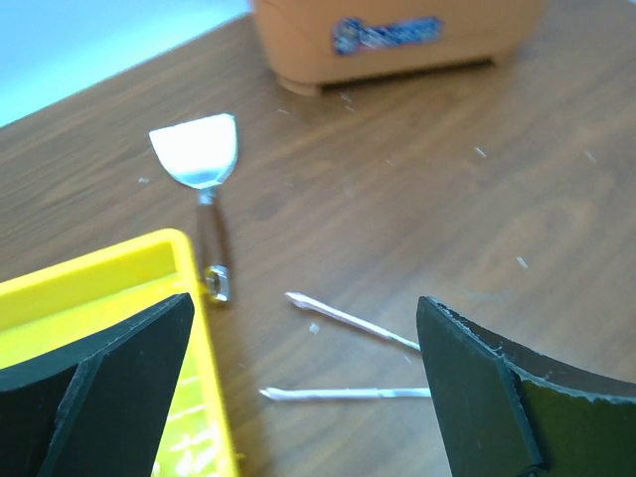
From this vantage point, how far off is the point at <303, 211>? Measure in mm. It's about 421 millimetres away.
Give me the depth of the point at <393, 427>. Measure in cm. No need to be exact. It's 32 centimetres away.
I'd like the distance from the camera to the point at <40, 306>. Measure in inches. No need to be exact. The camera is 14 inches from the point at <40, 306>.
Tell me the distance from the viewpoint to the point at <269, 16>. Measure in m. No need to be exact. 0.40 metres, roughly.
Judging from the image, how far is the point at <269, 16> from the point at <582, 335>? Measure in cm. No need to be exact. Best guess: 44 centimetres.
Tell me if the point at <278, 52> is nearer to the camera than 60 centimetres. yes
